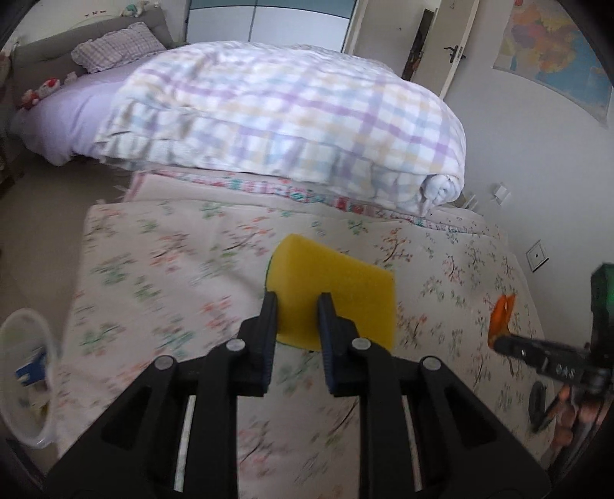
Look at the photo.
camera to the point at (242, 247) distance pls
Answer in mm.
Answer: About 266 mm.
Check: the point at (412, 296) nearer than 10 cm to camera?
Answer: Nope.
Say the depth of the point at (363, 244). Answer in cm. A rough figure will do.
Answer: About 31 cm.
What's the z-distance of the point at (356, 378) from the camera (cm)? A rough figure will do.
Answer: About 6 cm.
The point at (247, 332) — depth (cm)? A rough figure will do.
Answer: About 8 cm.
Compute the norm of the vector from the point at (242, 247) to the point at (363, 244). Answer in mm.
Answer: About 158 mm.
